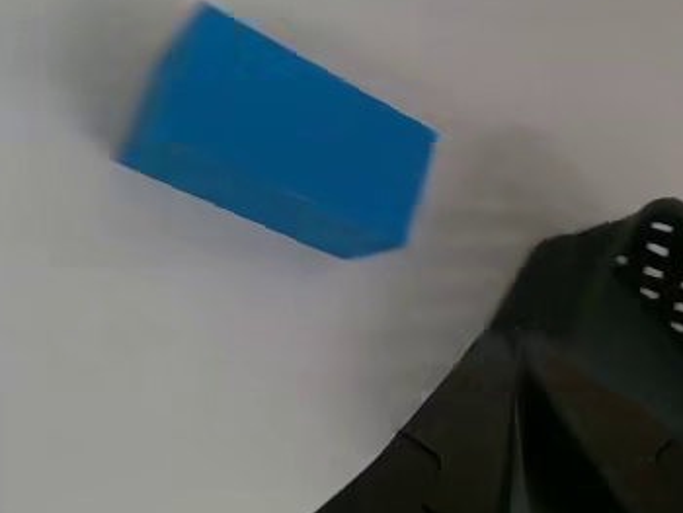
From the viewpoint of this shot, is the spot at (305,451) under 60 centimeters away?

Yes.

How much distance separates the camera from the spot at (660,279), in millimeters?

320 millimeters.

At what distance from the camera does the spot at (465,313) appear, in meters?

0.310 meters.

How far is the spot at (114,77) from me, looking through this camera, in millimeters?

261 millimeters.

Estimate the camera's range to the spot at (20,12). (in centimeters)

25.1 centimeters.

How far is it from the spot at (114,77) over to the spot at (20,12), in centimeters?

3.3 centimeters.

